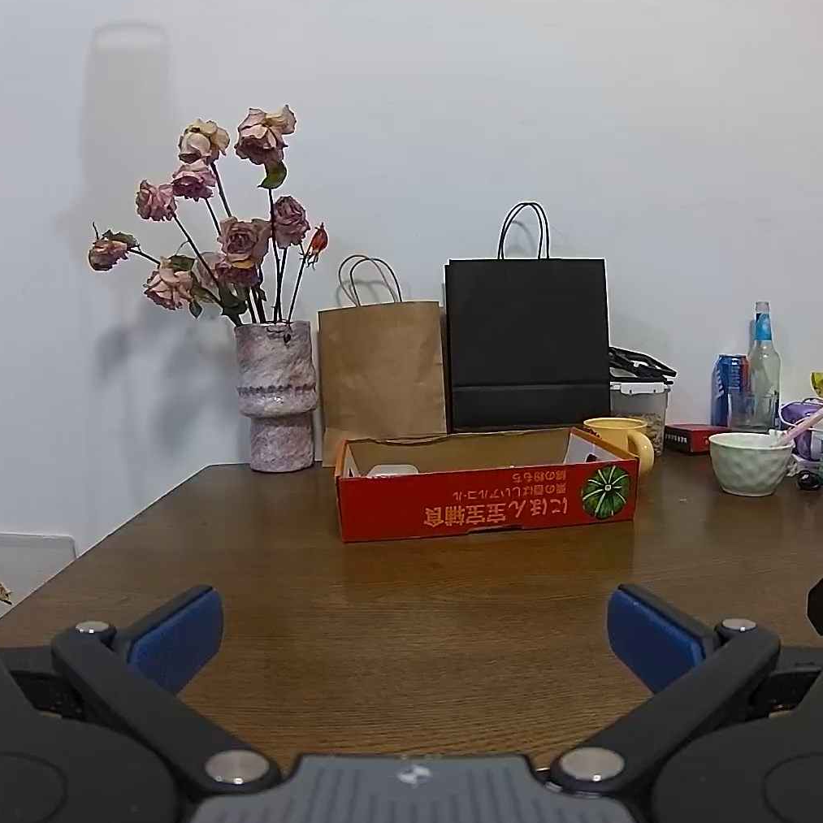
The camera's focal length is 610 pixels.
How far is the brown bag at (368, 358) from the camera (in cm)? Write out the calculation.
Real span ≈ 20.7 cm
Opposite edges: (319, 361), (442, 355)
Apparent span = √((442 - 319)² + (361 - 355)²) = 123 px
Depth = focal length · real span / apparent span = 610 · 20.7 / 123 = 102.7 cm
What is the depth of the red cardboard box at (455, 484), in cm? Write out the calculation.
Real span ≈ 32.4 cm
Opposite edges: (337, 492), (637, 473)
Apparent span = √((637 - 337)² + (492 - 473)²) = 301 px
Depth = focal length · real span / apparent span = 610 · 32.4 / 301 = 65.7 cm
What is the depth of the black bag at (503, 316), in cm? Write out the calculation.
Real span ≈ 25.5 cm
Opposite edges: (447, 318), (607, 314)
Apparent span = √((607 - 447)² + (318 - 314)²) = 160 px
Depth = focal length · real span / apparent span = 610 · 25.5 / 160 = 97.2 cm
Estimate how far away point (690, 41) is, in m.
0.926
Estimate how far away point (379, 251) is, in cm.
101.2
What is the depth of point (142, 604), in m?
0.475
